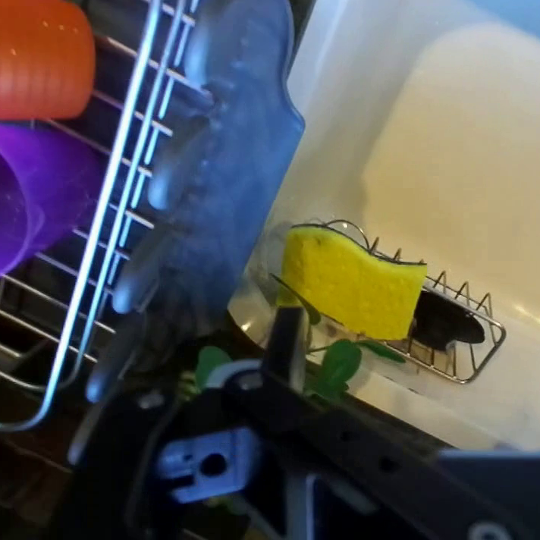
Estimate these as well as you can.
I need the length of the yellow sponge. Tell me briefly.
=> I'd say 11.3 cm.
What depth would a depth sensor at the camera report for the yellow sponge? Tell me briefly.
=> The depth is 45.1 cm.
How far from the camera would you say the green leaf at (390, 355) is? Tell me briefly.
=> That's 48.6 cm.
